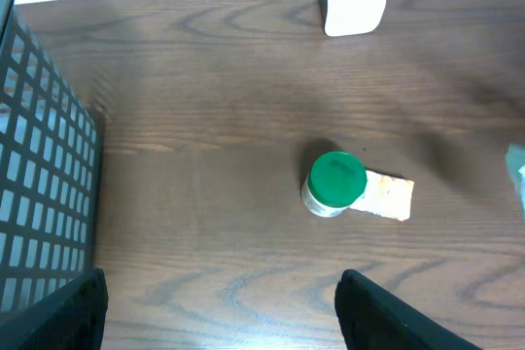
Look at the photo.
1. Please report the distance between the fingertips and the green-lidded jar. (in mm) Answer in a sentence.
Measured at the fingertips, my distance to the green-lidded jar is 305 mm.
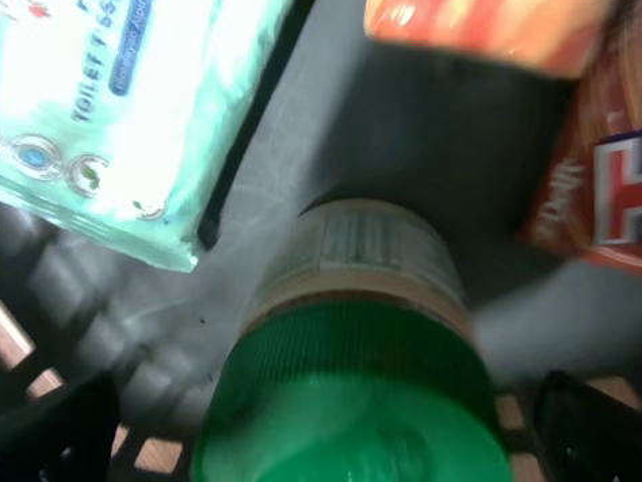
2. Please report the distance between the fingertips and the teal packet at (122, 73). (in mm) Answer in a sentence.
Measured at the fingertips, my distance to the teal packet is 94 mm.
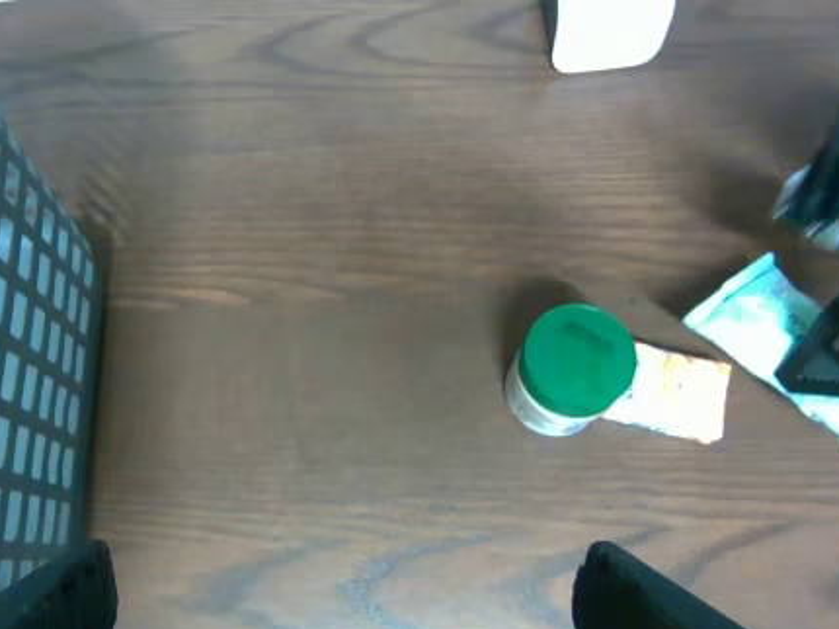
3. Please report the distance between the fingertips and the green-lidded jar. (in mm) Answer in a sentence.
Measured at the fingertips, my distance to the green-lidded jar is 305 mm.
